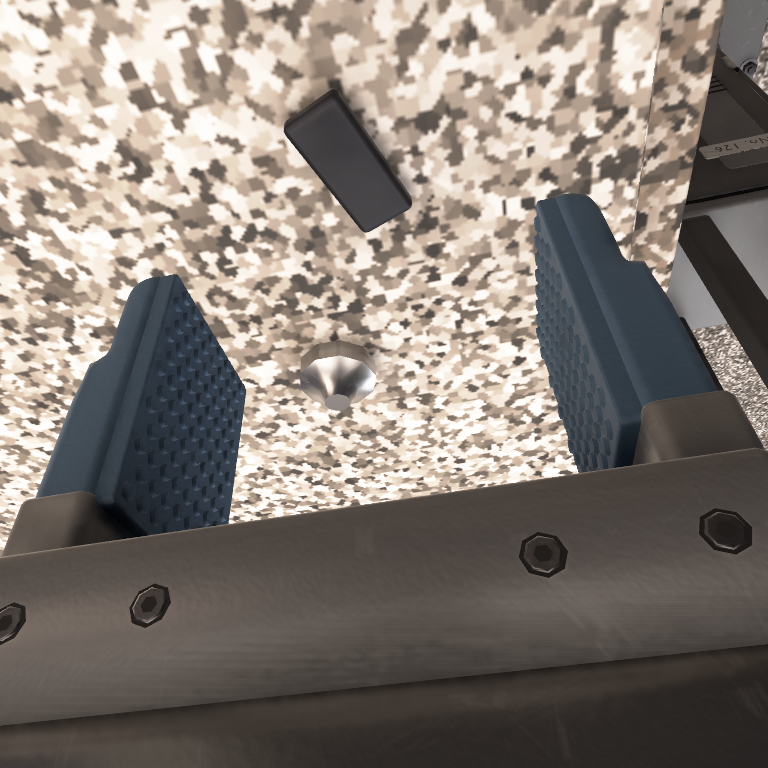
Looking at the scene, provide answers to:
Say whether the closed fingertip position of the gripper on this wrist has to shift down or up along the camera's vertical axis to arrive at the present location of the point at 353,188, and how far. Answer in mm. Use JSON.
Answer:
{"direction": "up", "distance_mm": 39}

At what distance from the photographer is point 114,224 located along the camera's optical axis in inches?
7.20

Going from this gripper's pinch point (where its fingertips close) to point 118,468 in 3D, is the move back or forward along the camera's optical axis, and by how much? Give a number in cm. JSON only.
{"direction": "back", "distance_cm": 4.0}

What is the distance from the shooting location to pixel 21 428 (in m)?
0.256

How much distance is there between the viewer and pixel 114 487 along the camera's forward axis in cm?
8.8

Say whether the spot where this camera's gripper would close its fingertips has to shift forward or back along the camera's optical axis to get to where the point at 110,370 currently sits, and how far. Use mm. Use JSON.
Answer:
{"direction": "back", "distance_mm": 26}

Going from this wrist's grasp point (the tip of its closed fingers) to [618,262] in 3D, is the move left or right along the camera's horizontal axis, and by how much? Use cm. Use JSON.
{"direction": "right", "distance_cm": 4.0}

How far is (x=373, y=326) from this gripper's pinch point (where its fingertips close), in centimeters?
9.1

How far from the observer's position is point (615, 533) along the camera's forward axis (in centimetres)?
6.1

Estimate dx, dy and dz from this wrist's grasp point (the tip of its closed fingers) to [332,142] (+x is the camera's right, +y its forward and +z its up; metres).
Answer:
(-0.011, 0.030, 0.048)

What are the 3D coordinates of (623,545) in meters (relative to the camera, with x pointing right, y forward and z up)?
(0.024, 0.060, -0.016)

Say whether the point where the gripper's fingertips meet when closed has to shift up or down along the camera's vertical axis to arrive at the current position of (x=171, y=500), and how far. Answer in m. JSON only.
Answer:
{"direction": "down", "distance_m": 0.036}

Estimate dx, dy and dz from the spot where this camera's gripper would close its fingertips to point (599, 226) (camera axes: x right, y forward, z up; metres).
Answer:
(0.040, -0.028, 0.010)

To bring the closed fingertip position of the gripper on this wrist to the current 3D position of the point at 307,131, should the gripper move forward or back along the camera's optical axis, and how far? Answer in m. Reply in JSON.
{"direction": "forward", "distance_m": 0.027}

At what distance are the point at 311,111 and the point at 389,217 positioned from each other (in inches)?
1.49

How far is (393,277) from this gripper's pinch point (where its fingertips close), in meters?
0.076

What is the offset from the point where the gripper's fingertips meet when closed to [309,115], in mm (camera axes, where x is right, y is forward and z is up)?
(-16, 24, 53)

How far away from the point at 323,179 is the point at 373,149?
0.016m

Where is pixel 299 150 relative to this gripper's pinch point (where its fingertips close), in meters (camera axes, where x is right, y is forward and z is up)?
(-0.020, 0.031, 0.046)

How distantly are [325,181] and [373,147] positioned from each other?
0.65 inches
